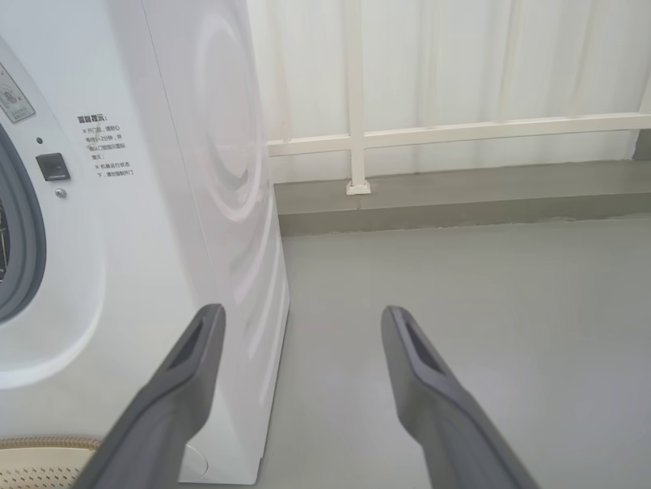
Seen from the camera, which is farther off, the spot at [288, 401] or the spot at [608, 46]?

Of the spot at [288, 401] and the spot at [608, 46], the one sitting further away is the spot at [608, 46].

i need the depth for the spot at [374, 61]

The camera sees the spot at [374, 61] at a depth of 1178 millimeters.

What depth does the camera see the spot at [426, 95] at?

The camera sees the spot at [426, 95] at a depth of 1211 millimeters.

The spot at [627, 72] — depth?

The spot at [627, 72] sits 1139 millimeters from the camera.

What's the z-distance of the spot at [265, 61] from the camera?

From where the picture was taken, the spot at [265, 61] is about 1172 millimeters away.

